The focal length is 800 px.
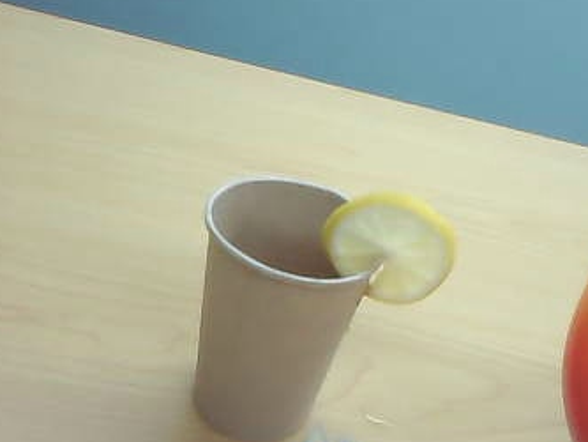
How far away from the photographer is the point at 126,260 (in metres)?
0.44

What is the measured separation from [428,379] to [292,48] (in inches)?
18.03

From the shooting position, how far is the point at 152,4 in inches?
30.73

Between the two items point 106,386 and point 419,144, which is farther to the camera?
point 419,144

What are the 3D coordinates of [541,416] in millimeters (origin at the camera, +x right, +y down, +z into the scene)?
(124, 98, 400)

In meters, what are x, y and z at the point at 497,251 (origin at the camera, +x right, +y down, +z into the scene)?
(0.137, 0.021, 0.532)

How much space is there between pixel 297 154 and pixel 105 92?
0.15 meters

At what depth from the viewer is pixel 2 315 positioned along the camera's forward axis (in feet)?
1.28

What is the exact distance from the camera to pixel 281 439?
1.169 ft

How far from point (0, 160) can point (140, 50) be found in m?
0.23

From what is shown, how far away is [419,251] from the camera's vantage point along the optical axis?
313 mm

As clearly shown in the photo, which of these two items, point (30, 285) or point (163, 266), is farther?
point (163, 266)

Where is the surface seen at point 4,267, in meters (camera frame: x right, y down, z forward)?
(-0.140, 0.022, 0.419)

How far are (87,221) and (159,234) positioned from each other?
3.9cm

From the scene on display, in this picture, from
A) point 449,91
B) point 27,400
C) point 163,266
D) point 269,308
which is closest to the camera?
point 269,308

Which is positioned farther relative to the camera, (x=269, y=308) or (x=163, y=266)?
(x=163, y=266)

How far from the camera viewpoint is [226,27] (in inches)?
30.77

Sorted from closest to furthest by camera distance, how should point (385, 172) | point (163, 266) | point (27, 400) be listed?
point (27, 400), point (163, 266), point (385, 172)

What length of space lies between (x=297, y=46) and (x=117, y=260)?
1.320 ft

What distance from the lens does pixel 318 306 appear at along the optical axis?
305mm

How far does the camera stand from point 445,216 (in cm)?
56.0

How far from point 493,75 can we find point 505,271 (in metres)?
0.32

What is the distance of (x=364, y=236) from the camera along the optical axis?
0.31 metres
